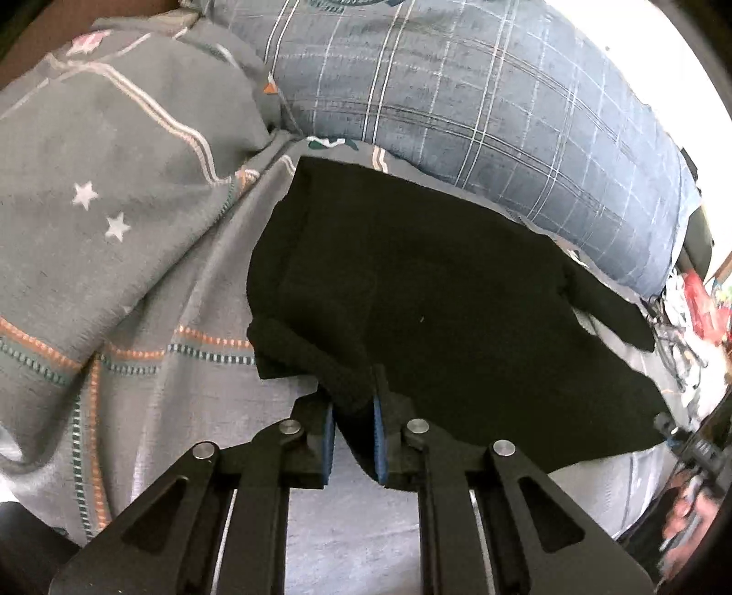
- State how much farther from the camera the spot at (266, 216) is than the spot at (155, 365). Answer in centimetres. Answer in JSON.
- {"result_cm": 8.4}
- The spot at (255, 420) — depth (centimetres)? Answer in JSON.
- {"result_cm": 11.6}
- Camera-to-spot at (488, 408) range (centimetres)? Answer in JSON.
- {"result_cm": 13.9}
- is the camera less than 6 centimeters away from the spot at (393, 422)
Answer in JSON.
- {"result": false}
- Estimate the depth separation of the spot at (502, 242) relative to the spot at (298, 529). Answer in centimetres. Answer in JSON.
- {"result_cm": 14.2}
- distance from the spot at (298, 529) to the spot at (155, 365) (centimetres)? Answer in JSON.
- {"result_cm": 10.5}
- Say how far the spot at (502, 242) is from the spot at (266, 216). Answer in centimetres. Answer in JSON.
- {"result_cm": 20.8}
